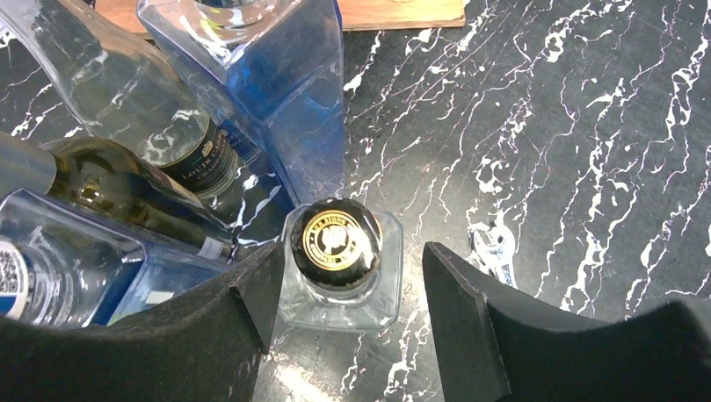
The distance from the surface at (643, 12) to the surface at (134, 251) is 0.62m.
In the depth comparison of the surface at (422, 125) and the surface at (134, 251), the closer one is the surface at (134, 251).
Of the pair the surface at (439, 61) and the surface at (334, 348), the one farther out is the surface at (439, 61).
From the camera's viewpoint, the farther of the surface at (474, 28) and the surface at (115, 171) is the surface at (474, 28).
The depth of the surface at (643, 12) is 0.48m.
